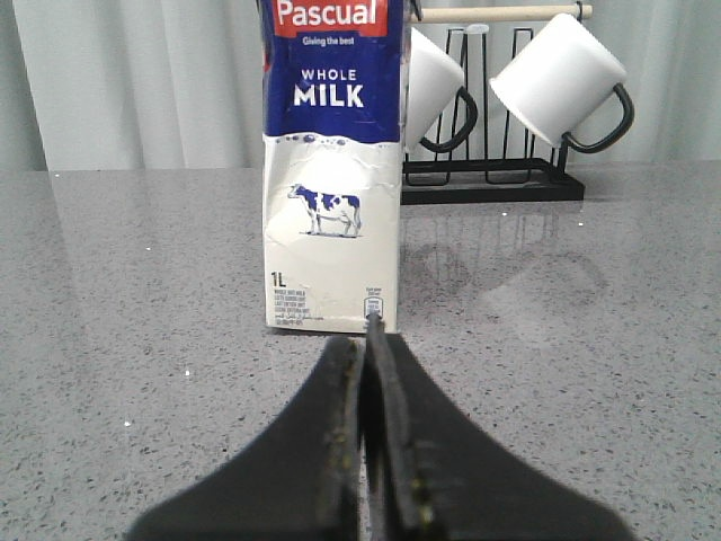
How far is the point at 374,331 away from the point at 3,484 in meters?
0.189

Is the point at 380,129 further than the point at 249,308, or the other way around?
the point at 249,308

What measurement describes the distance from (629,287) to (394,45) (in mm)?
230

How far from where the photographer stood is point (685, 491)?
207 mm

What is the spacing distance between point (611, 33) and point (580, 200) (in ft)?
0.833

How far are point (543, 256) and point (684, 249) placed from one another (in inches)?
4.31

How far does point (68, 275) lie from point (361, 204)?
249 millimetres

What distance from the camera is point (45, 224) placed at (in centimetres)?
51.6

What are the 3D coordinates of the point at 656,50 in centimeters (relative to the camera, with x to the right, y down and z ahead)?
(35.7, -23.7, 67.5)

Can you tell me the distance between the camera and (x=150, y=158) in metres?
0.725

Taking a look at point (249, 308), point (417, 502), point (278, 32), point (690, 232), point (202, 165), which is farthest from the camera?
point (202, 165)

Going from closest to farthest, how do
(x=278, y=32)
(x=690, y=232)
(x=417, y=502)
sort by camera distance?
(x=417, y=502) → (x=278, y=32) → (x=690, y=232)

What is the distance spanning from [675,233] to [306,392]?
457 mm

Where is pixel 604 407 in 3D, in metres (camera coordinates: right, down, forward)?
(0.110, 0.074, 0.253)

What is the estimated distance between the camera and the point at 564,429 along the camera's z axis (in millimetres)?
239

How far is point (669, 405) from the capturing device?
25.4 centimetres

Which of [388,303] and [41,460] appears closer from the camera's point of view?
[41,460]

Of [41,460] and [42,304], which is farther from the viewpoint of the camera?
[42,304]

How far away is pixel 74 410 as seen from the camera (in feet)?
0.848

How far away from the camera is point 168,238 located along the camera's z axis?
0.473 metres

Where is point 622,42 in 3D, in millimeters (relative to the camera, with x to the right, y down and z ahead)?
(315, -245, 672)

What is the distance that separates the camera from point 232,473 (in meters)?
0.065

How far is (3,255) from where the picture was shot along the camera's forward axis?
44.5 cm
